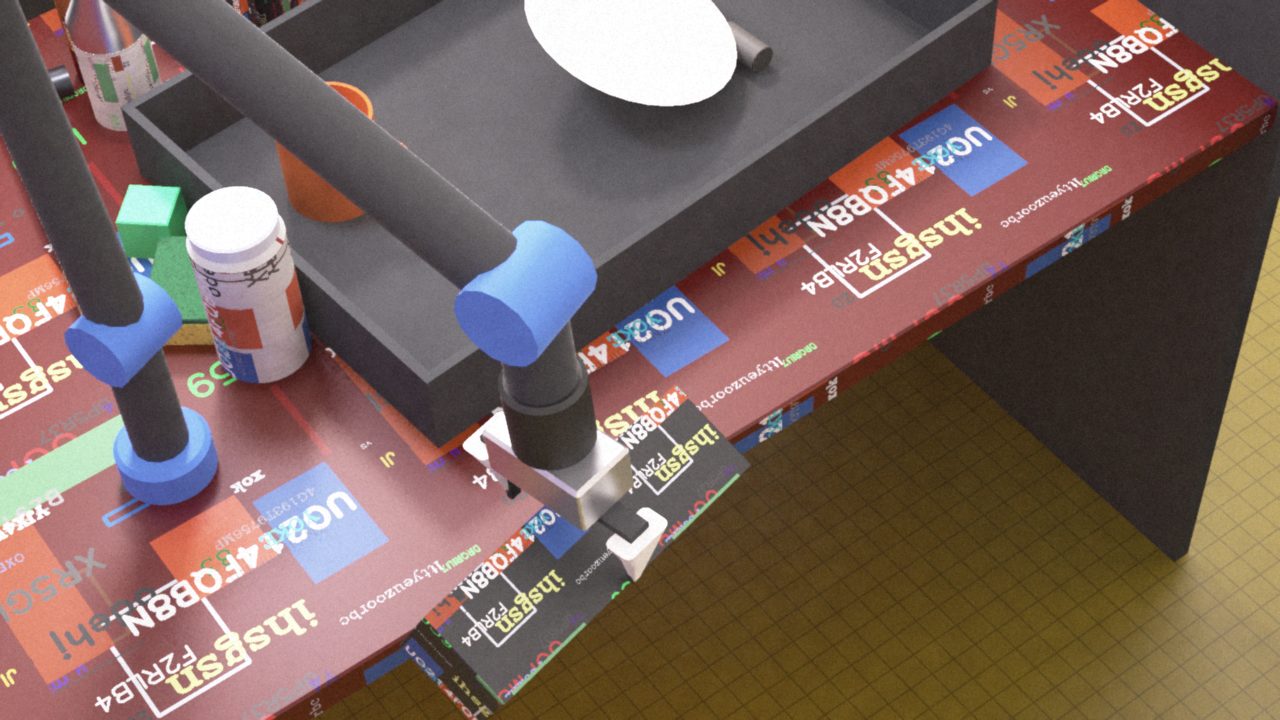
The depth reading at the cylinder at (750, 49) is 1.85m.
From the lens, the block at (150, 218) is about 1.72m away.
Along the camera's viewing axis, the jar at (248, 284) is 1.57m out.
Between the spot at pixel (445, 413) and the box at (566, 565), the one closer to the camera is the box at (566, 565).
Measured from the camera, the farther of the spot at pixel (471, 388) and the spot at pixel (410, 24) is the spot at pixel (410, 24).
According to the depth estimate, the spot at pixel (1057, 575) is 2.30m from the camera.
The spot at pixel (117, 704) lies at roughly 1.48m from the camera.
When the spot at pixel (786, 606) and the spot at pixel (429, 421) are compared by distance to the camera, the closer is the spot at pixel (429, 421).
